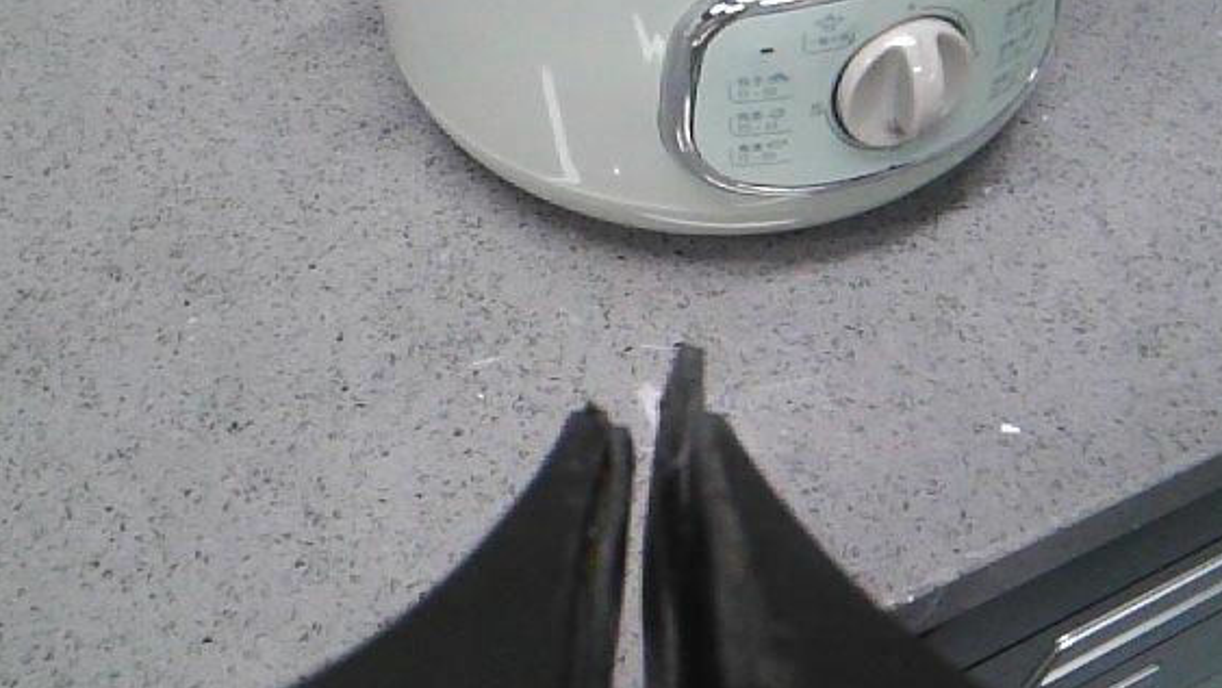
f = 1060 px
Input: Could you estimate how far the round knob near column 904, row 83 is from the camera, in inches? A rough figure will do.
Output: Approximately 11 inches.
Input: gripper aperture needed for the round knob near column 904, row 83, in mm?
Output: 39 millimetres, roughly.
